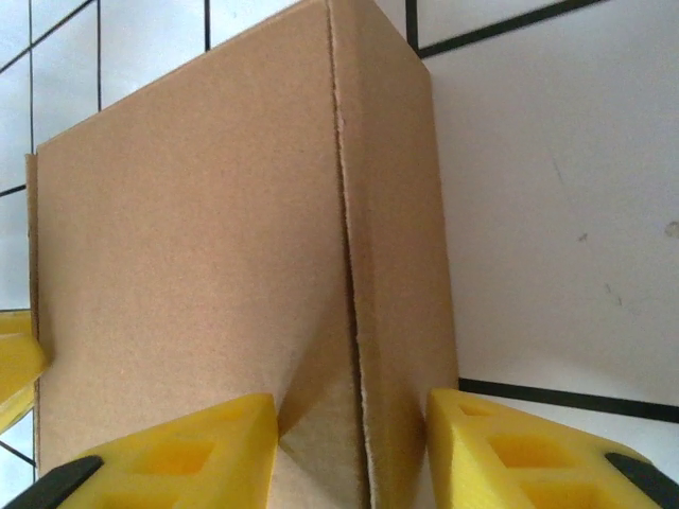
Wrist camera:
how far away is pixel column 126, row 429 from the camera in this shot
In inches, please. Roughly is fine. ~5 inches
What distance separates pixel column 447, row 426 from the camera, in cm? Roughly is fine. ~8 centimeters
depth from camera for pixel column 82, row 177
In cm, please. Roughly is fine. ~14 centimeters
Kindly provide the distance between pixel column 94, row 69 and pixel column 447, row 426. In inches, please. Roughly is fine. ~11 inches
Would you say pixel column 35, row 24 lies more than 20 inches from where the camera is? no
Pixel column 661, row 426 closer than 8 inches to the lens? yes
